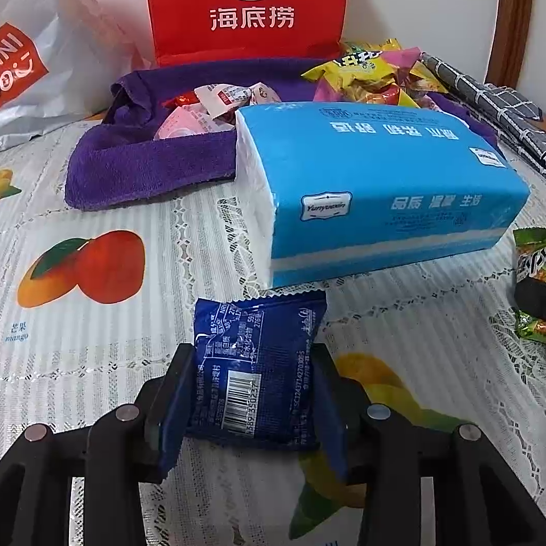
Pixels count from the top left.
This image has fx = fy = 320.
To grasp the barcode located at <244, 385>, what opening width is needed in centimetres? 1.1
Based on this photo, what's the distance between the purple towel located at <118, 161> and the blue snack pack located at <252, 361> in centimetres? 14.0
